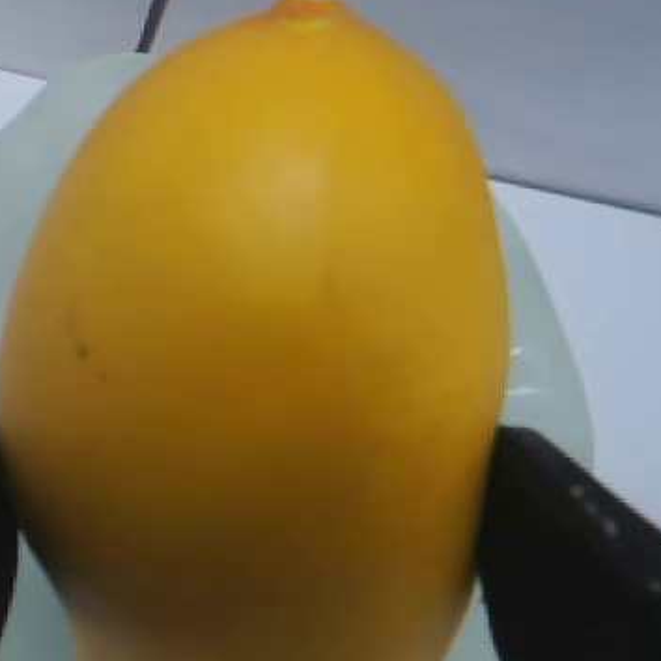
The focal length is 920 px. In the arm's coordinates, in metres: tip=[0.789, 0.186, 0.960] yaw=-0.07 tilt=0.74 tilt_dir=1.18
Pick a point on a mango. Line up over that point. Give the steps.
Mango: pixel (254, 372)
Where the gripper would land: (243, 488)
Offset right in the picture ≈ -0.010 m
Offset up in the picture ≈ 0.008 m
Picture right, in the arm's axes = (cos(yaw), sin(yaw)) = (cos(-0.07), sin(-0.07)) = (0.998, -0.070)
Picture up, in the arm's axes = (-sin(yaw), cos(yaw)) = (0.070, 0.998)
Move = offset right × picture right + offset up × picture up = -0.010 × (0.998, -0.070) + 0.008 × (0.070, 0.998) = (-0.009, 0.009) m
New position = tip + move = (0.789, 0.186) + (-0.009, 0.009) = (0.780, 0.195) m
Distance to move = √((-0.009)² + 0.009²) = 0.013 m
Lined up before moving (within 0.02 m)? 0.013 < 0.02, so yes
